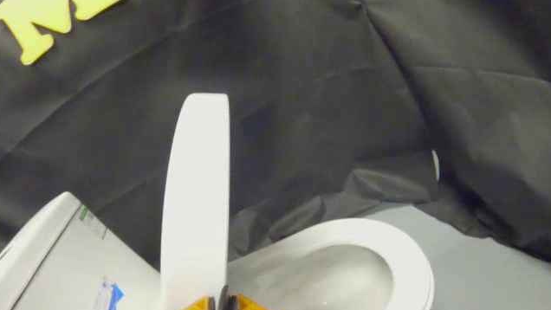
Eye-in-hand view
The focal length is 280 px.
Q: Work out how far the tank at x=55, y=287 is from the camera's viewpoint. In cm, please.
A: 24.9 cm
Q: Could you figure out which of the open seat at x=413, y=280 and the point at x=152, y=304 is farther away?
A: The point at x=152, y=304
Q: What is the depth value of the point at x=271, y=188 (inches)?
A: 41.9 in
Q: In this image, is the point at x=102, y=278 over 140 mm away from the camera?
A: Yes
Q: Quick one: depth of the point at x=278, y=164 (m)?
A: 1.034 m
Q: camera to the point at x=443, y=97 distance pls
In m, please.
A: 0.743 m
